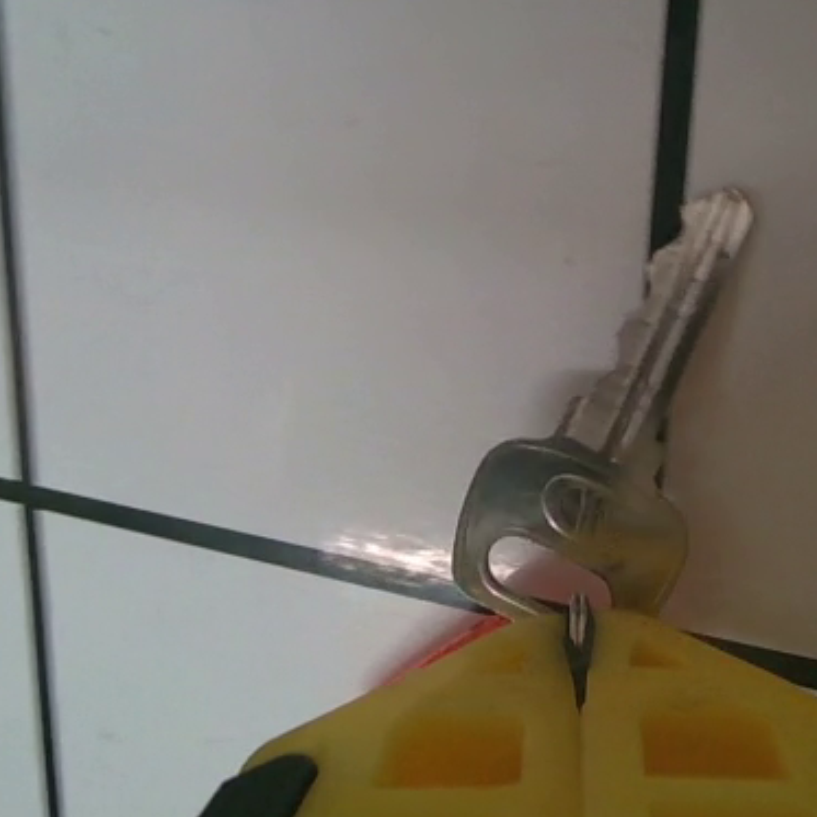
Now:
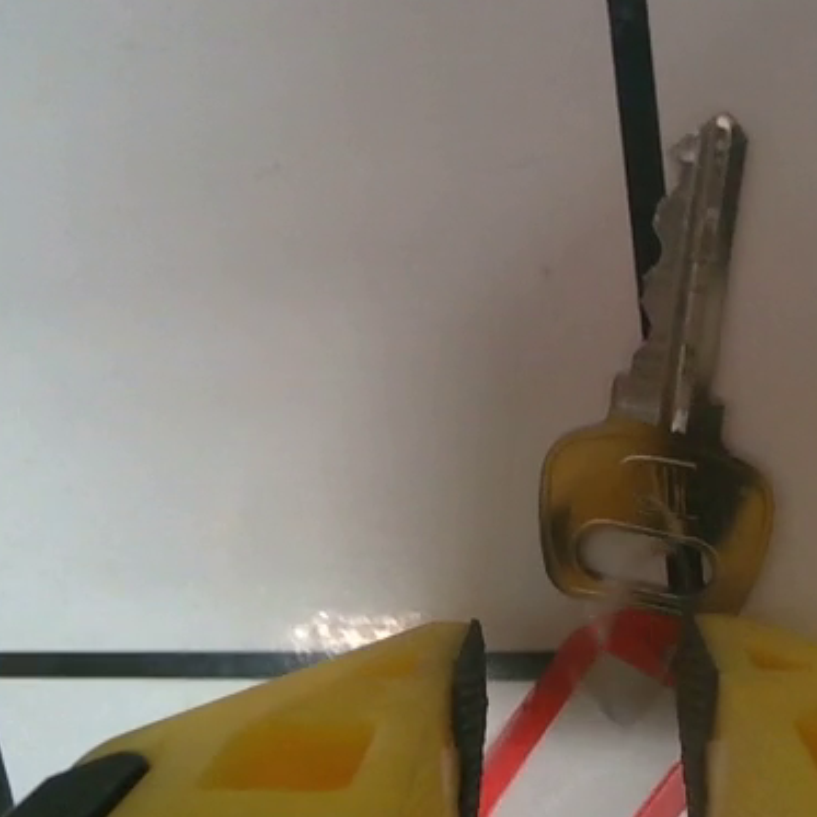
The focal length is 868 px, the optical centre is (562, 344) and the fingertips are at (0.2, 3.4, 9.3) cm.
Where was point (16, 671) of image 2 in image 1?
[68, 510]
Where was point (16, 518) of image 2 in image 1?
[92, 379]
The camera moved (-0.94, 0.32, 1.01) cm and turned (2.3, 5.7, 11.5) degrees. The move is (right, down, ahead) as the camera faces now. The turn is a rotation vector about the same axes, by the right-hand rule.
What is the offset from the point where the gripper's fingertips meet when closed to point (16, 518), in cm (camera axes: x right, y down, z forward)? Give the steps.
Same point in image 1: (92, 379)
Lens distortion: small
With the camera's turn undone = (92, 379) rotated by (-2.3, -5.7, -11.5) degrees = (-7, 525)
Shift in x = -7 - 16 = -23 px
Pixels from centre = -7 - 562 = -569 px
Depth = (focal length × move right - pixels from centre × move ahead) / shift = (868 × (-0.94) - (-569) × 1.01) / (-23) = (-815.92 - (-574.69)) / (-23) = -241.23 / (-23) = 10.5 cm
Right of the camera = (x - centre x) × depth / focal length = (16 - 562) × 10.5 / 868 = -6.6 cm
Down from the camera = (y - centre y) × depth / focal length = (518 - 344) × 10.5 / 868 = 2.1 cm
Offset = (right, down, depth) - fingertips = (-6.6, 2.1, 10.5) - (0.2, 3.4, 9.3) = (-6.8, -1.3, 1.2) cm
Would the fingertips close on that exact spot? no
